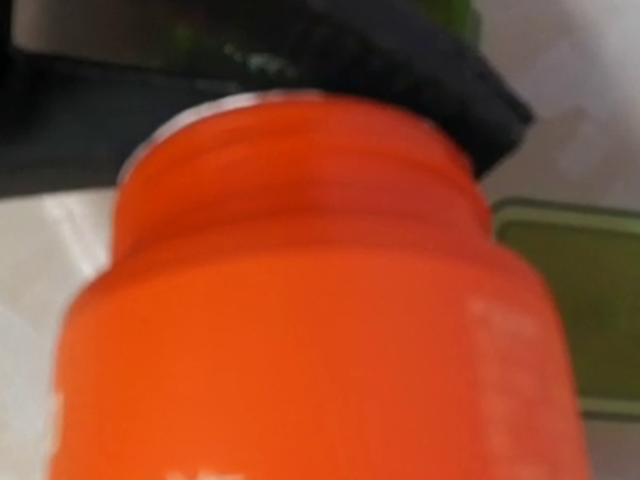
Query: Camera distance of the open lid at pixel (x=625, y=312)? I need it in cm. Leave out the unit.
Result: 11.1
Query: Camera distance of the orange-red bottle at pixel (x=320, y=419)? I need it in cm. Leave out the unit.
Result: 5.6
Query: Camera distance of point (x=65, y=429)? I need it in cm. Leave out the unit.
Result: 6.6
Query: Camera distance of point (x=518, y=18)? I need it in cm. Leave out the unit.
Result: 13.8
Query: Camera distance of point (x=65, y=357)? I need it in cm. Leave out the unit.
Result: 7.0
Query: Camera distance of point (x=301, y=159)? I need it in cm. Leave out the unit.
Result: 7.3
